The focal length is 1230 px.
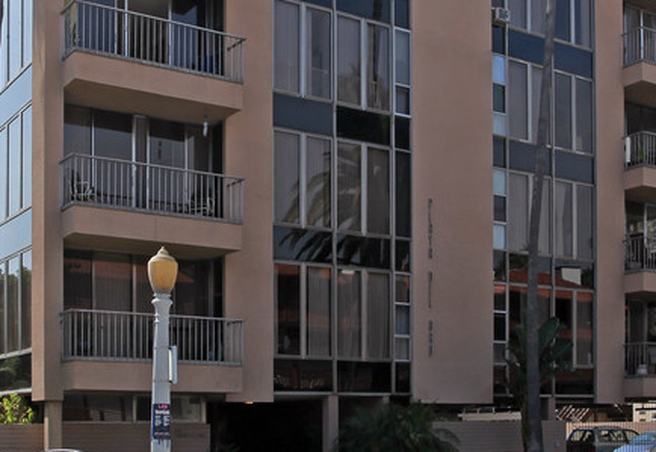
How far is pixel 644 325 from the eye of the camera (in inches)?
1333

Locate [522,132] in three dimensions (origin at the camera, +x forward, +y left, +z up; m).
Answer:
(29.89, -4.64, 2.26)

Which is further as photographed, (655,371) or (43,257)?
(655,371)

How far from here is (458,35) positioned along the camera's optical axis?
93.4ft

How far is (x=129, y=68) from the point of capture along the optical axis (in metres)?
22.2

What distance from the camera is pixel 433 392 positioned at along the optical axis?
89.7 feet

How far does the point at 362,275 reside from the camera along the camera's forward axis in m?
26.2

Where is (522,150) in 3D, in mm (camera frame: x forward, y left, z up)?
(29818, -4625, 1824)

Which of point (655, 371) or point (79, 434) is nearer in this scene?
point (79, 434)

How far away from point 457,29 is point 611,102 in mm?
5850

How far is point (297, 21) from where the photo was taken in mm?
25540

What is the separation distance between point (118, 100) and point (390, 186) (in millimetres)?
6741

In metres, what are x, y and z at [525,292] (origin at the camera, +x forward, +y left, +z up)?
(29.59, -4.63, -1.55)

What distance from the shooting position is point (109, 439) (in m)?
22.6

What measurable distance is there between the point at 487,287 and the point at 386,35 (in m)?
6.24

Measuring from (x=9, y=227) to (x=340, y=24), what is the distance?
8249 mm

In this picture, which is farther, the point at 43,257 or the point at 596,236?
the point at 596,236

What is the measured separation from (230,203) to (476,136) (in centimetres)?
727

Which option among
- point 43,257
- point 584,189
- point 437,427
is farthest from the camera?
point 584,189

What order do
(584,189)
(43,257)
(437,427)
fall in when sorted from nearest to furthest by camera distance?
(43,257), (437,427), (584,189)

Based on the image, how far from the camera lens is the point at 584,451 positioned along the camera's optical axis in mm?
38527

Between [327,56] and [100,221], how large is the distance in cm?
690

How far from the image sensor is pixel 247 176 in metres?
24.3
